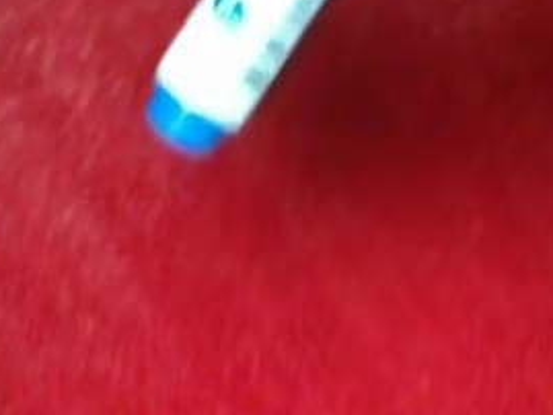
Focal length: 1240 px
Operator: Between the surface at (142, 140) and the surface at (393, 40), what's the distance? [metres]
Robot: 0.046 metres
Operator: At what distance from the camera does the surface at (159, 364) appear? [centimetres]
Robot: 22.5 centimetres
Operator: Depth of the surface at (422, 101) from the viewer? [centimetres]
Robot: 21.3 centimetres
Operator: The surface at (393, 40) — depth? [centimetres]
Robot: 21.1 centimetres
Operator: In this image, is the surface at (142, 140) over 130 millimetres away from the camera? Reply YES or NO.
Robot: YES
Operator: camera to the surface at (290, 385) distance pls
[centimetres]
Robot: 22.6 centimetres
